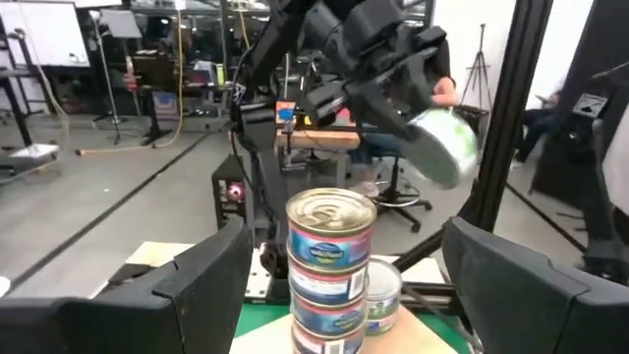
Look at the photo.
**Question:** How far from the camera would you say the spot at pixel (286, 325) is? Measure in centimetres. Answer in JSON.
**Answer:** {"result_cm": 43}

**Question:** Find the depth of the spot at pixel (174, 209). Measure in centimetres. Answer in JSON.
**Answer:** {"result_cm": 269}

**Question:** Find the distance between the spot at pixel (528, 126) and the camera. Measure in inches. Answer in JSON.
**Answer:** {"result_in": 138}

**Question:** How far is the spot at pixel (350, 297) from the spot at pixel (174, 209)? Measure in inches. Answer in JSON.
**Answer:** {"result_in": 106}

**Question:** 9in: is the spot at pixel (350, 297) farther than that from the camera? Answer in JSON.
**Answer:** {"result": true}

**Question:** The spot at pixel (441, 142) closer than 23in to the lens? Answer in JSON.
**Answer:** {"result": true}

